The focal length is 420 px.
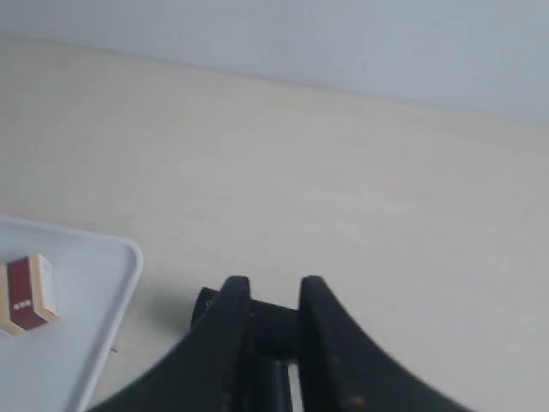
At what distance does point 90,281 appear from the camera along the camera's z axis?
44.0cm

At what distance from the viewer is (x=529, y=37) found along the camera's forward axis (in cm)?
45.3

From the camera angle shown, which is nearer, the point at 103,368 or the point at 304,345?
the point at 304,345

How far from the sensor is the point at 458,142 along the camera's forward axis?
525mm

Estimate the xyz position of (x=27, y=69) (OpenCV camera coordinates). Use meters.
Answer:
(-0.351, -0.169, 0.609)

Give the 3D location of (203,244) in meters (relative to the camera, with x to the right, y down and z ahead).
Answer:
(-0.075, 0.060, 0.455)

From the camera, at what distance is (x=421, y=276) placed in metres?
0.433

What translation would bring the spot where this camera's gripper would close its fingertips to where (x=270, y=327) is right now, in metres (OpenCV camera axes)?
(-0.002, 0.080, 0.222)

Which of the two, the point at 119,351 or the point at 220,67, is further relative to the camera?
the point at 220,67

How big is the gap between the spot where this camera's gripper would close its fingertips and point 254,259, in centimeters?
32.8

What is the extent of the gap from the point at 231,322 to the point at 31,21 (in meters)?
0.677

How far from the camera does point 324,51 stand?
526 mm

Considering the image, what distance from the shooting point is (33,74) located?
60.4 cm

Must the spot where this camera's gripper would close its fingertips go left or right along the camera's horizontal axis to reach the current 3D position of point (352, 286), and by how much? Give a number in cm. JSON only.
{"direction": "right", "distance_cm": 8.1}

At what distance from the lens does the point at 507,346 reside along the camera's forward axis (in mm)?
394

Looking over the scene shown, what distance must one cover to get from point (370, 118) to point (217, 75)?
0.219 meters

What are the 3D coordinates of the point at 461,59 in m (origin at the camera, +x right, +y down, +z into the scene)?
(0.217, -0.148, 0.492)

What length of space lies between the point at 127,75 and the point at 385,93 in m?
0.356

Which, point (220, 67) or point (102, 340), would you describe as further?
point (220, 67)

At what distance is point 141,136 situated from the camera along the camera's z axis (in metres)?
0.538

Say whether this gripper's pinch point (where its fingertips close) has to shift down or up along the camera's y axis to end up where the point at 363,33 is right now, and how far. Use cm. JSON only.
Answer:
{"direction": "up", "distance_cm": 21.1}

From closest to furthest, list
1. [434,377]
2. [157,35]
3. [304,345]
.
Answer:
1. [304,345]
2. [434,377]
3. [157,35]

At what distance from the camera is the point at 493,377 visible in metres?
0.380

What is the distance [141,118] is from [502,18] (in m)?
0.433

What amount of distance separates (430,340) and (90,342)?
321 millimetres

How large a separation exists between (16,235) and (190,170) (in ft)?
0.660

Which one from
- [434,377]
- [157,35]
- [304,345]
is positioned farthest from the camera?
[157,35]
